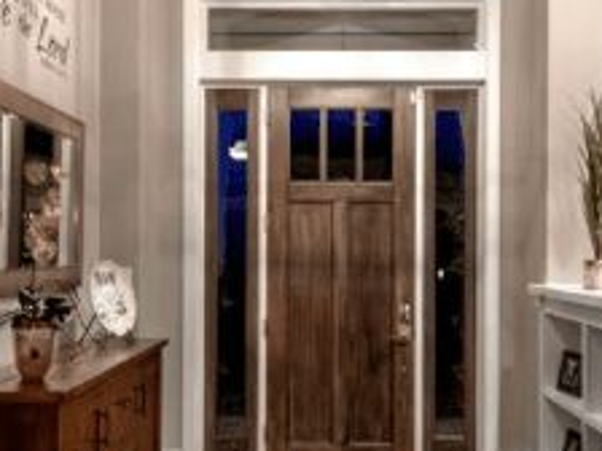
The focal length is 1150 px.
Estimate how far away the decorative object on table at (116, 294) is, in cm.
469.9
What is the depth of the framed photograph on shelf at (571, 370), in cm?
518.4
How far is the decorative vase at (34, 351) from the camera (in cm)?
339.1
